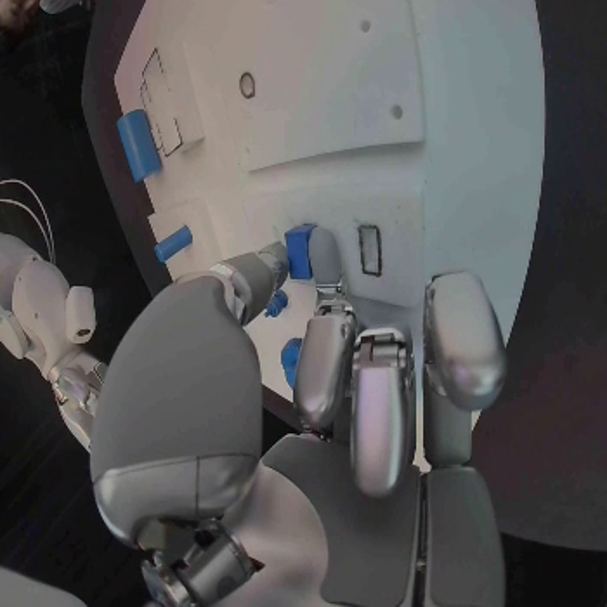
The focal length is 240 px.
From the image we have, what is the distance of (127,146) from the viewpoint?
182 millimetres

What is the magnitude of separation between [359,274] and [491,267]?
0.07 m

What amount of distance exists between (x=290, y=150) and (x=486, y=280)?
0.11 m

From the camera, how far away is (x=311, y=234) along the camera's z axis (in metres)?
0.13

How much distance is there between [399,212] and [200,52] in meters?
0.16

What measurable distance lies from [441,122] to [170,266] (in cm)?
33.2

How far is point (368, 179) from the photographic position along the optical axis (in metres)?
0.11

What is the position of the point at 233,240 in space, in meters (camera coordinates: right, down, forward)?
(-0.061, -0.045, 0.200)

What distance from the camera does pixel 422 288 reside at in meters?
0.12

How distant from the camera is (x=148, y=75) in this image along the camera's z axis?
0.14 metres

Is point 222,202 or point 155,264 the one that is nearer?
point 222,202

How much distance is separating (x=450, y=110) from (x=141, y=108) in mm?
282

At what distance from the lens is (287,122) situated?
0.11 m

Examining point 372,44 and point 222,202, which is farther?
point 222,202

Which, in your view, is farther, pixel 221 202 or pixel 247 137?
pixel 221 202

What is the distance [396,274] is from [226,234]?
14.9 centimetres

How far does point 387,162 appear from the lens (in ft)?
0.32

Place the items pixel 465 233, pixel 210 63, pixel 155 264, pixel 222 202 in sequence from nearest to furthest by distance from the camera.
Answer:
pixel 465 233 → pixel 210 63 → pixel 222 202 → pixel 155 264

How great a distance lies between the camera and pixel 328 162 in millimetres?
116

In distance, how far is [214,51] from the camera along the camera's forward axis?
112 mm

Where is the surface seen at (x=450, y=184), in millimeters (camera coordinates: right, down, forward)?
(64, -41, 87)

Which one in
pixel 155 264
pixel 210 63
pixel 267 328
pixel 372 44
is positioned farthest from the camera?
pixel 155 264

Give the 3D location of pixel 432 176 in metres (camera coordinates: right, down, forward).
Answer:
(0.057, -0.044, 0.090)
